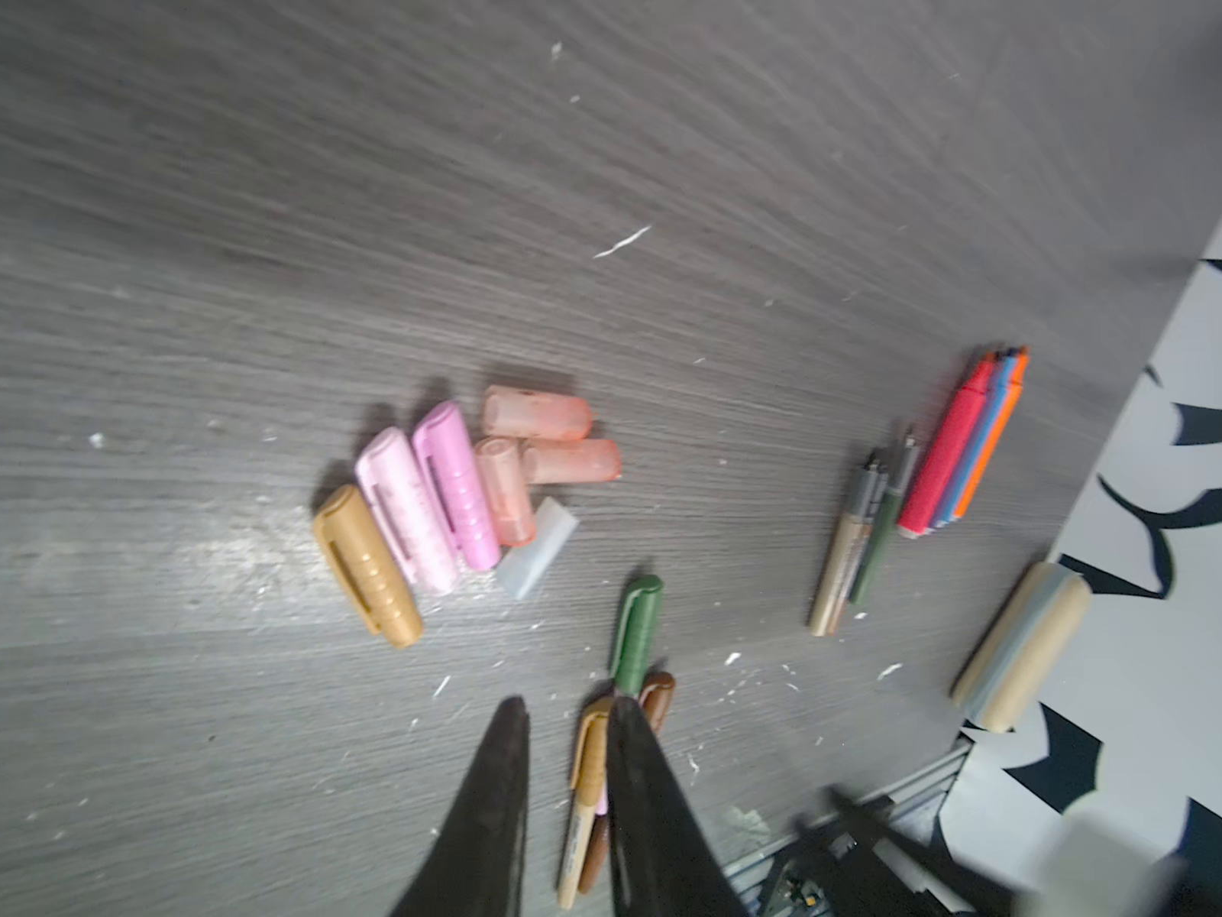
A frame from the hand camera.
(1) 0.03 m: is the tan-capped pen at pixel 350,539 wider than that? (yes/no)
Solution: No.
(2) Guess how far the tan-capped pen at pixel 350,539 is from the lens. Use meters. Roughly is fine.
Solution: 0.15 m.
